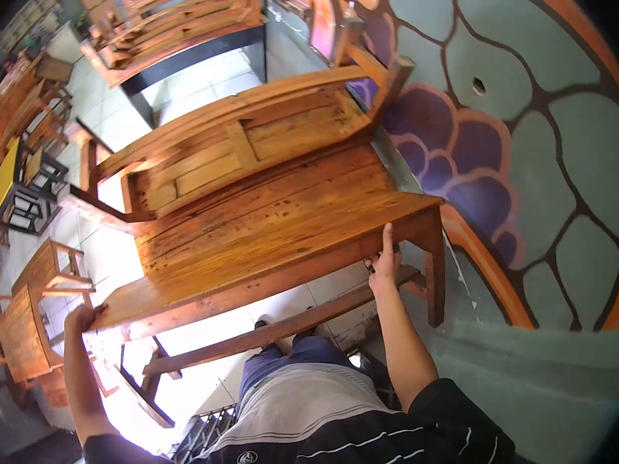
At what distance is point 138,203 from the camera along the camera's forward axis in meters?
0.724

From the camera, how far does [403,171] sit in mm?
833

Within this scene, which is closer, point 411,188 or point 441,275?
point 441,275

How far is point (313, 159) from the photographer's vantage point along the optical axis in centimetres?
84.3

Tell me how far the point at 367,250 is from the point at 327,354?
1.357 ft

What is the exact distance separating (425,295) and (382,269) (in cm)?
29.8

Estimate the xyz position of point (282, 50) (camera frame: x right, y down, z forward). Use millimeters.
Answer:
(-145, -1120, 1139)

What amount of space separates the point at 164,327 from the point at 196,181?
1.836 feet

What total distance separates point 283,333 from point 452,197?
0.652 meters

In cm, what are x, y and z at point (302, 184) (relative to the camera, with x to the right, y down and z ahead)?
(-2.4, -16.8, 83.1)

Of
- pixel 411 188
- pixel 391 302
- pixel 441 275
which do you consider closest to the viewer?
pixel 391 302

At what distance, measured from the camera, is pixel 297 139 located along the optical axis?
83.1cm

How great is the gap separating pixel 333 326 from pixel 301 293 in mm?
298

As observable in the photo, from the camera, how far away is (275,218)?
79.4cm

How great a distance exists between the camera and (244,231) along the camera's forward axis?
76.5 cm

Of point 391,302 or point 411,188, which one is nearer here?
point 391,302

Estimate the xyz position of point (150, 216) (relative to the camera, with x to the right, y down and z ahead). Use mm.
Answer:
(-532, -56, 670)

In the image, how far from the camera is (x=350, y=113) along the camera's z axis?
879 mm

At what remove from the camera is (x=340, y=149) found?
33.88 inches

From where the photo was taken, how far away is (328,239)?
46.9cm

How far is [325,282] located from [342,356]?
0.740 metres

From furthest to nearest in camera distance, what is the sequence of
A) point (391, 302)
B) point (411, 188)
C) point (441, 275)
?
point (411, 188), point (441, 275), point (391, 302)
